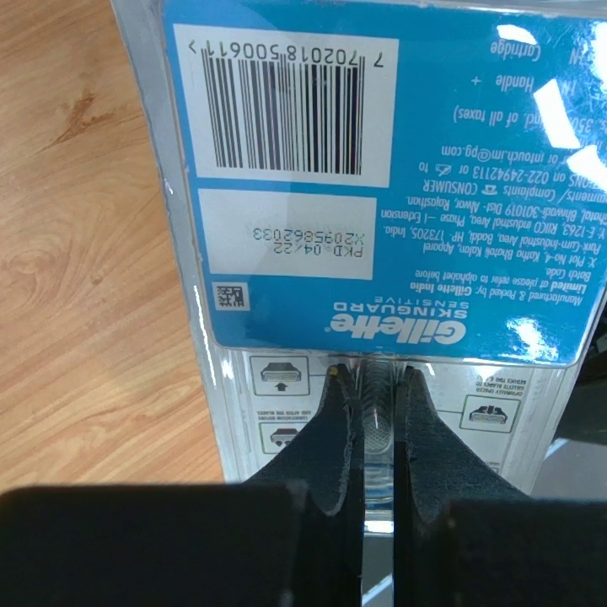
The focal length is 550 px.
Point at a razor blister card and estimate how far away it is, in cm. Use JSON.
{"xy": [415, 271], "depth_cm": 10.8}
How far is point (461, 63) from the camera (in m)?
0.085
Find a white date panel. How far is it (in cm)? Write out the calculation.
Location: (288, 236)
Edge pixels: (204, 231), (374, 237)
Size in the image = sqrt((374 - 204)**2 + (237 - 231)**2) = 170 px
Physical size ~ 3.2 cm
Distance = focal length * physical size / size in the image = 550 * 3.2 / 170 = 10.4 cm
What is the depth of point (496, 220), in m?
0.101
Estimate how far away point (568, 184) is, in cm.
9.7
